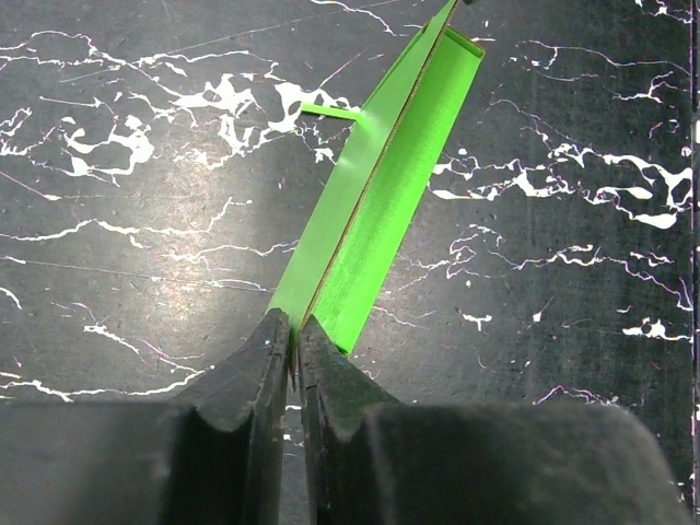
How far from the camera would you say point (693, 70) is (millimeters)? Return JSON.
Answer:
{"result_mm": 314}
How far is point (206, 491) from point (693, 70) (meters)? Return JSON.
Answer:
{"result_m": 0.379}
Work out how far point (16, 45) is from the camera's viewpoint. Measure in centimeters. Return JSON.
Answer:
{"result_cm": 21.6}
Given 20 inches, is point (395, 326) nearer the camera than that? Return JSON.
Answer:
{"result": true}
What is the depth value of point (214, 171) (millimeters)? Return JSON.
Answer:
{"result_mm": 233}
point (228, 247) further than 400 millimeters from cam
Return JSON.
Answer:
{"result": false}
